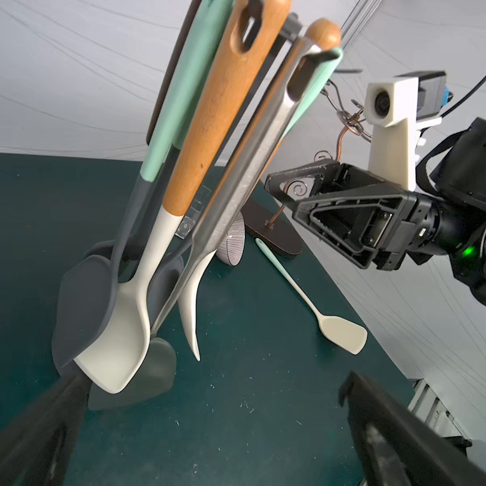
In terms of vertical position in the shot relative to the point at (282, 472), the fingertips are further up.
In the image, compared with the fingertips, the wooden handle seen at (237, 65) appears higher.
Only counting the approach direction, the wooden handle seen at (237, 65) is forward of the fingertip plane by 7.7cm.
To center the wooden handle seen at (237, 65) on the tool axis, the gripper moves 1.0cm right and 9.6cm up.
